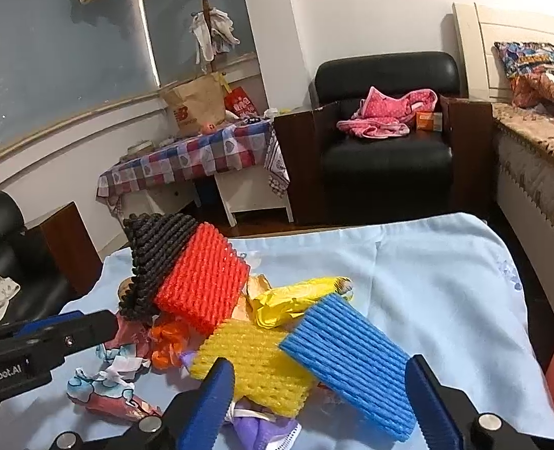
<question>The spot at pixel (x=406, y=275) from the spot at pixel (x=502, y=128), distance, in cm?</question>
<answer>It's about 107.2 cm.</answer>
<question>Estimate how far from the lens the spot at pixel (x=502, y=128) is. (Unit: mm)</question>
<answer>Depth: 927 mm.</answer>
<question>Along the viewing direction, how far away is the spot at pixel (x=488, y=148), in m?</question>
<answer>1.013 m from the camera.</answer>
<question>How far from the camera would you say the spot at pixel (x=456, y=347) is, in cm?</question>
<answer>The camera is 17.8 cm from the spot at pixel (x=456, y=347).</answer>
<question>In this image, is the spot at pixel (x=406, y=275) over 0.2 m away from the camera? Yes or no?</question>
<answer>Yes</answer>
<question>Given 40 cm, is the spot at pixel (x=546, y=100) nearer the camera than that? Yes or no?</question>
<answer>No</answer>
